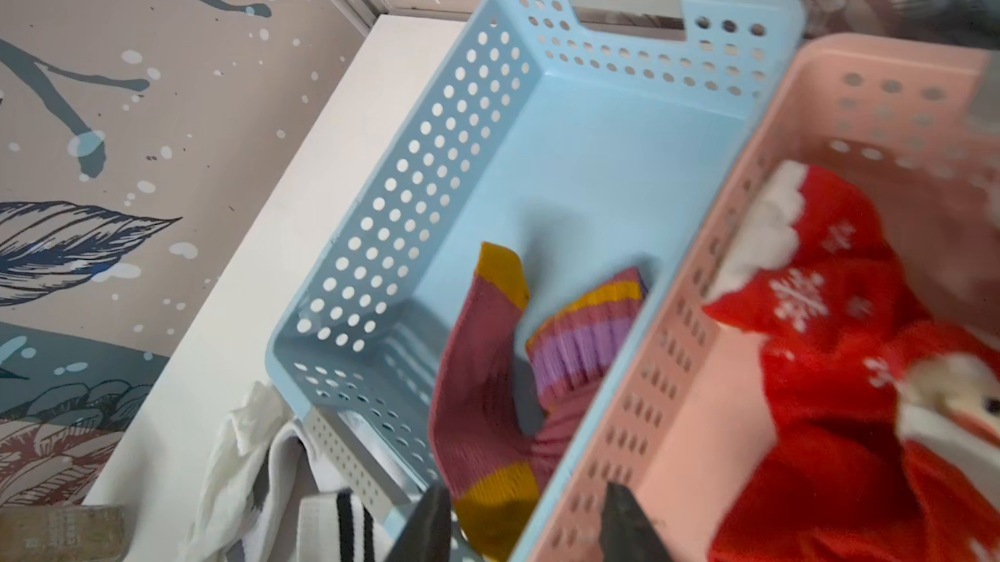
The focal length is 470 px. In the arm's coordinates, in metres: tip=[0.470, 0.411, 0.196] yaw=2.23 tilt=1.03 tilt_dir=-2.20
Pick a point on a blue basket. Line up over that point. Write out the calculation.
Blue basket: at (429, 149)
Where the gripper would land: (672, 514)
Offset right in the image: about -0.130 m
Offset up in the image: about 0.214 m
Image right, in the arm's axes = (cos(yaw), sin(yaw)) = (cos(2.23), sin(2.23)) = (-0.612, 0.790)
Image up, in the arm's axes = (-sin(yaw), cos(yaw)) = (-0.790, -0.612)
Move = offset right * image right + offset up * image up = -0.130 * (-0.612, 0.790) + 0.214 * (-0.790, -0.612) = (-0.090, -0.234) m
Goal = tip + move = (0.470, 0.411) + (-0.090, -0.234) = (0.380, 0.177) m
Length of the move = sqrt((-0.090)^2 + (-0.234)^2) = 0.251 m
Lined up to begin with (within 0.02 m)? 0.251 >= 0.02, so no
